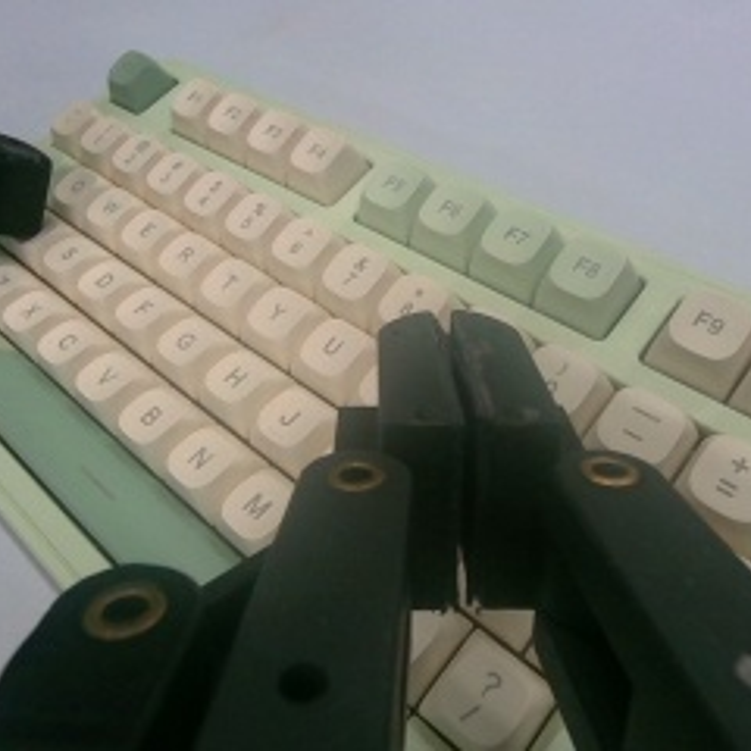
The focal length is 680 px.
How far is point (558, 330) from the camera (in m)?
0.153
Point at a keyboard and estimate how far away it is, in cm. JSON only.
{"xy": [123, 358], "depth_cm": 16.8}
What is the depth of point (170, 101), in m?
0.236
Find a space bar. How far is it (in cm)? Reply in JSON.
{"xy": [129, 511], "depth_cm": 14.5}
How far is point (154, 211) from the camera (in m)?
0.197
